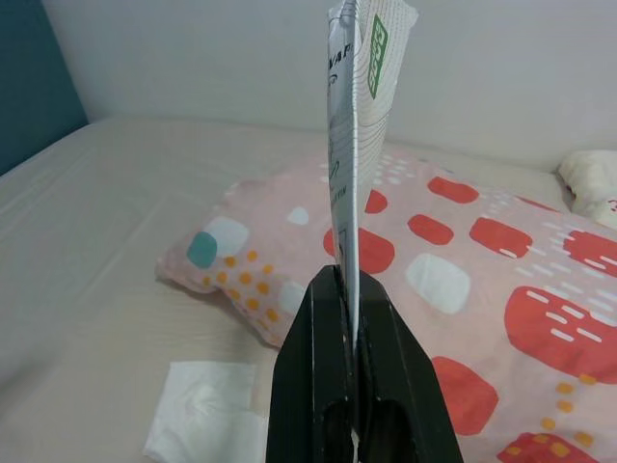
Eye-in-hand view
The camera is separated from the point at 280,235 by 0.422 metres.
From the viewpoint of this photo, the point at 298,333 is 0.077 metres away.
Judging by eye, the point at 475,137 is 0.829 metres from the camera.
The point at 60,338 appears at a camera distance of 0.491 metres.
Given the point at 195,337 and the point at 140,252, the farther one from the lens is the point at 140,252.
The depth of the point at 453,273 is 0.357 metres.
